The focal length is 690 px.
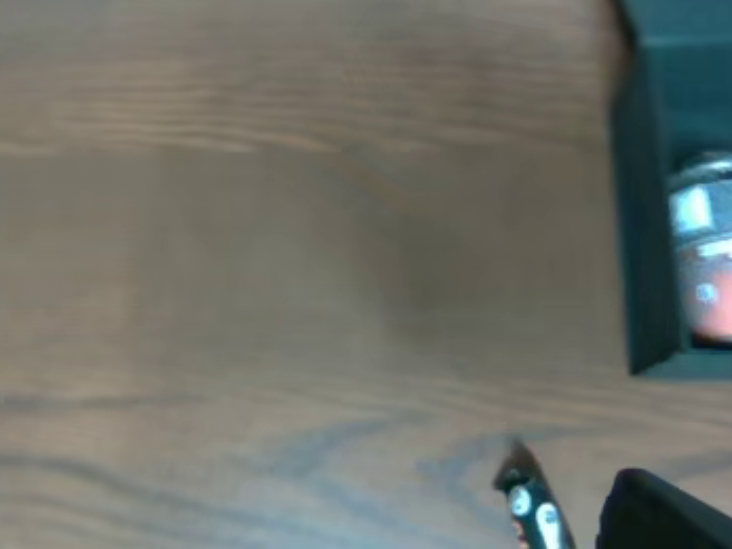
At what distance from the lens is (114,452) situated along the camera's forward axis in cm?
44.2

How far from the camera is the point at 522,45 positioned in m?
0.51

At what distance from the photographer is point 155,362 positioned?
0.46 metres

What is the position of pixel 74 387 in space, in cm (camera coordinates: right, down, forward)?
(-20.2, 7.9, 45.5)

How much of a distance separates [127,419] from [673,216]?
1.180 ft

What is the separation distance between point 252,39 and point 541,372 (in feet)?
1.07

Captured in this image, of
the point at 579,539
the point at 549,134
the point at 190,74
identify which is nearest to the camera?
the point at 579,539

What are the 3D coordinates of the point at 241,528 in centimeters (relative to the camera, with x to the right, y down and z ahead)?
(-7.9, 15.9, 42.4)

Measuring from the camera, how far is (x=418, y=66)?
508 millimetres

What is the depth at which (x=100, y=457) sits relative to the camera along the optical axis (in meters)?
0.44

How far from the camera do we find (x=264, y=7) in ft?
1.75

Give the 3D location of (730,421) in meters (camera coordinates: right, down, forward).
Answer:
(0.209, 0.085, 0.426)

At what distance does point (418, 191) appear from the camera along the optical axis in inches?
18.91

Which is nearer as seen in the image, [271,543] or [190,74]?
[271,543]

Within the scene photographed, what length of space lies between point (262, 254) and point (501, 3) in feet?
0.84

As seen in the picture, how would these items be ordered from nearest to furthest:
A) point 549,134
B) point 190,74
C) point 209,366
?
point 209,366 < point 549,134 < point 190,74

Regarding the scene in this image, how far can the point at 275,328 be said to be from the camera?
459mm

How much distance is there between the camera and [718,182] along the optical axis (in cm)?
40.0

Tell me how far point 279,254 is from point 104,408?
160 mm

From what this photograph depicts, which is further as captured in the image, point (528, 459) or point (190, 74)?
point (190, 74)

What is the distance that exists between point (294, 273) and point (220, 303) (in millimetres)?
55

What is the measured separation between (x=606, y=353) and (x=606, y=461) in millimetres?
64

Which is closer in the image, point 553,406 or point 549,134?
point 553,406
